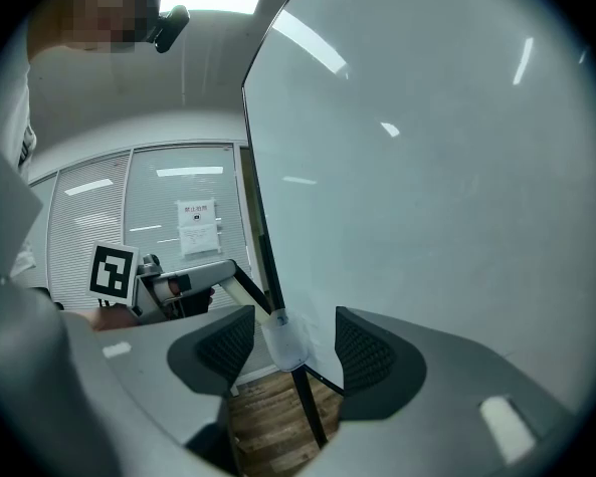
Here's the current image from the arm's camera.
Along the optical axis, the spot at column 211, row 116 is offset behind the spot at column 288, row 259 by 106.0 centimeters.
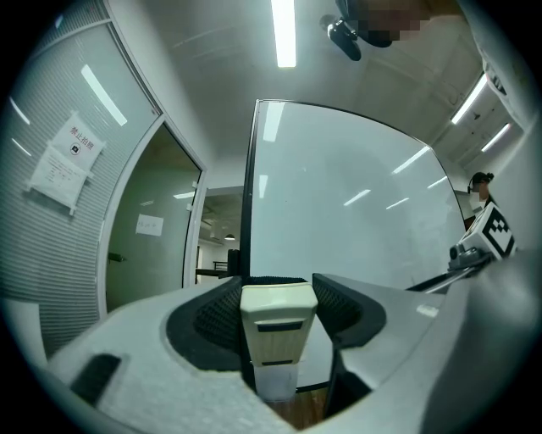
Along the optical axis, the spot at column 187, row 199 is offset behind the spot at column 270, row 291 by 131.7 centimeters.
